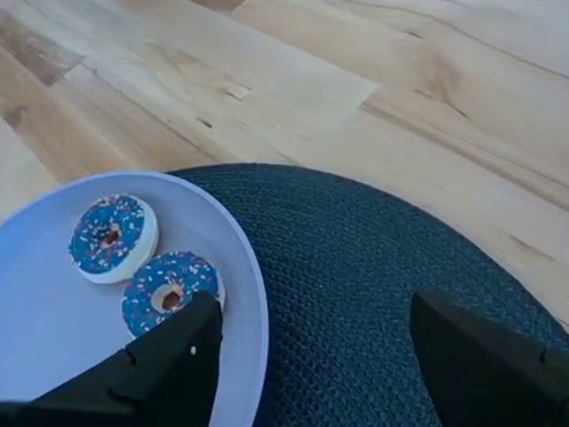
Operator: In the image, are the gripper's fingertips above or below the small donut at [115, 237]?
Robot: below
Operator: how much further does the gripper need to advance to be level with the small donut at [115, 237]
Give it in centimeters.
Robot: 11.4 centimeters
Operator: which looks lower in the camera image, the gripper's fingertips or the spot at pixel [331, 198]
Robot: the gripper's fingertips
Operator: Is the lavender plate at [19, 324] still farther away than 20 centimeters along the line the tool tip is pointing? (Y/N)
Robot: N
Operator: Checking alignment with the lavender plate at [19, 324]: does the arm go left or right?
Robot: left
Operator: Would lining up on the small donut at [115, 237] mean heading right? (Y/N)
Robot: N
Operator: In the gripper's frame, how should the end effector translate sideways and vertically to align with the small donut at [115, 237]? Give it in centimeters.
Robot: left by 9.2 centimeters, down by 2.6 centimeters
